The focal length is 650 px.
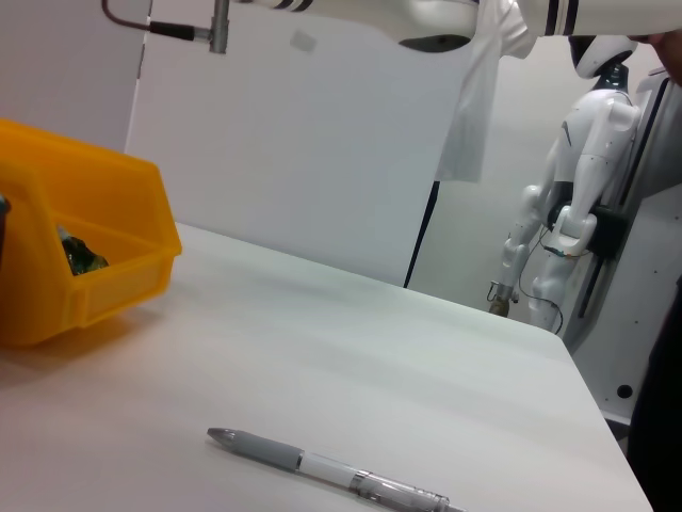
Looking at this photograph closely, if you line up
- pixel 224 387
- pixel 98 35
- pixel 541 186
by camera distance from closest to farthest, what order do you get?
pixel 224 387
pixel 98 35
pixel 541 186

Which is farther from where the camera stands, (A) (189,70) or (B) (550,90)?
(B) (550,90)

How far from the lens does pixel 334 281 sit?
2.568ft

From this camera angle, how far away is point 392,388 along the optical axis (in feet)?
1.69

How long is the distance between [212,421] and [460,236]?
209.8 centimetres

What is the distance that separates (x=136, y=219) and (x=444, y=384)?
28.8 cm

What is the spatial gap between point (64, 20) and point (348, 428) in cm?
56.3

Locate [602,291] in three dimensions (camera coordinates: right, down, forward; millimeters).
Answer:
(826, 104, 2014)

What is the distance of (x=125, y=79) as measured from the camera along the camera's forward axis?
810 millimetres

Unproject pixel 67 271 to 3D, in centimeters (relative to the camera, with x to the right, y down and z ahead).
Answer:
(-15.8, 0.8, 38.8)

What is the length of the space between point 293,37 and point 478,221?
1700mm

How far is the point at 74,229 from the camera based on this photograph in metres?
0.53

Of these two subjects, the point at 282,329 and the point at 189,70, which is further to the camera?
the point at 189,70

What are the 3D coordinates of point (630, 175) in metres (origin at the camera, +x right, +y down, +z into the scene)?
(0.880, -0.246, 1.948)

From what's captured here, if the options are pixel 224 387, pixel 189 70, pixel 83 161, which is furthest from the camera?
pixel 189 70

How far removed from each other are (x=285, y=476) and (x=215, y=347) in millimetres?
169

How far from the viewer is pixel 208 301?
0.60 meters

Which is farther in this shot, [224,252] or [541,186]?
[541,186]

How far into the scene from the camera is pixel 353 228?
0.86 m

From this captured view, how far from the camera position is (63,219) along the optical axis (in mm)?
527

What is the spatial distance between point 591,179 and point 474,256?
662 millimetres

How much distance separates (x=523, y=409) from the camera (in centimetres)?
54.6

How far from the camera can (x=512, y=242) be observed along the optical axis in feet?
7.47
